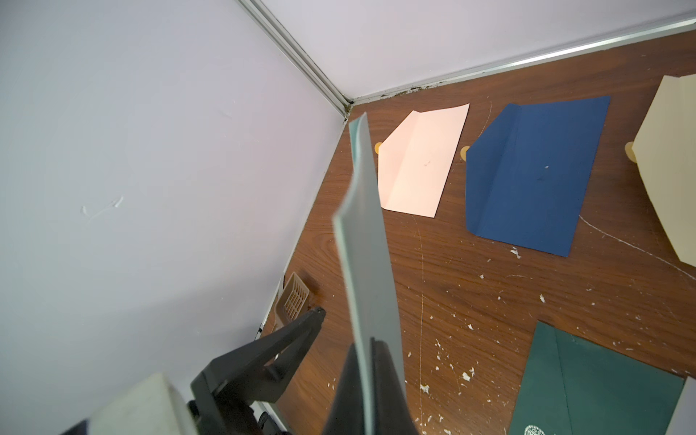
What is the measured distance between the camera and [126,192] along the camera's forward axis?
0.46 metres

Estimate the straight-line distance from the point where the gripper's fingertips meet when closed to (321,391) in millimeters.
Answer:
427

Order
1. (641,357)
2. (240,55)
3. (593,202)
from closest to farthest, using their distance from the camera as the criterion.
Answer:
(641,357) → (593,202) → (240,55)

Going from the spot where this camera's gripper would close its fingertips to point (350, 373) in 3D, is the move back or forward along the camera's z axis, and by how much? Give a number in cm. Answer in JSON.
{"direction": "back", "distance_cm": 1.9}

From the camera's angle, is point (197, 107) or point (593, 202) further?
point (197, 107)

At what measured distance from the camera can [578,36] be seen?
393 mm

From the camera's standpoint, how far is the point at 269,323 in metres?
0.63

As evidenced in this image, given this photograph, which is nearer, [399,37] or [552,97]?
[552,97]

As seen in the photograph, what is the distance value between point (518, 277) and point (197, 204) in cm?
62.3

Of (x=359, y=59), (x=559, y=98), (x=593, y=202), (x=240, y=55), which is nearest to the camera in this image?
(x=593, y=202)

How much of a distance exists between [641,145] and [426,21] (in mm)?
384

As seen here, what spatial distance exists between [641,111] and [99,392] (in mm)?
988

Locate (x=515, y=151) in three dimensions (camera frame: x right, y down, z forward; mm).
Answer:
(258, -102, 399)

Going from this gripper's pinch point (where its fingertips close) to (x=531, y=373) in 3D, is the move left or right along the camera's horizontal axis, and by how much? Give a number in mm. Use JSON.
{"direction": "right", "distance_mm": 204}

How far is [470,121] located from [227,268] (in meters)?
0.63

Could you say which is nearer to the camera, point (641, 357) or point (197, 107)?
point (641, 357)

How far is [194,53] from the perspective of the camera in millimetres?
505

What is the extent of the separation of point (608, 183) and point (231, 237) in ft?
2.30

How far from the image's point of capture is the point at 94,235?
0.43 m

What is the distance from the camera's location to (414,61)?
22.11 inches

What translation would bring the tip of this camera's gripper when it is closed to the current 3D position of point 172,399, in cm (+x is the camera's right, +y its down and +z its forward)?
(-6.8, 1.1, -0.7)

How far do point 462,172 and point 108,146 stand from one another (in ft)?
2.10

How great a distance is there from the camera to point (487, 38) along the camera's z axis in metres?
0.45

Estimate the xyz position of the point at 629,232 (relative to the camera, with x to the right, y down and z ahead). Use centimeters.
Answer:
(32.2, 1.7, 28.6)

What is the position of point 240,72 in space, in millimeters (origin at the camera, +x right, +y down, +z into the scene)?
(-276, -319, 570)

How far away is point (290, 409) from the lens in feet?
1.51

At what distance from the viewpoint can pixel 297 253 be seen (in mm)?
674
